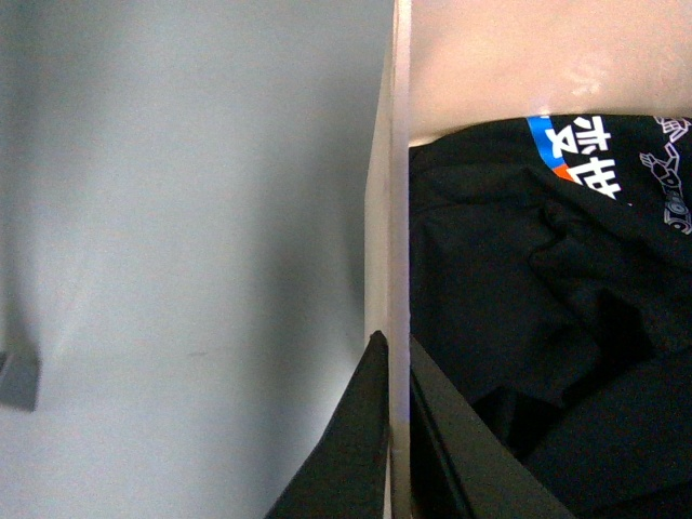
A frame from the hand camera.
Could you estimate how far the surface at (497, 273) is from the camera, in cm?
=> 25.9 cm.
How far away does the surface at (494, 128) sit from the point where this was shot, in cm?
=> 26.3 cm.
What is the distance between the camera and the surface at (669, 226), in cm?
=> 25.0 cm.
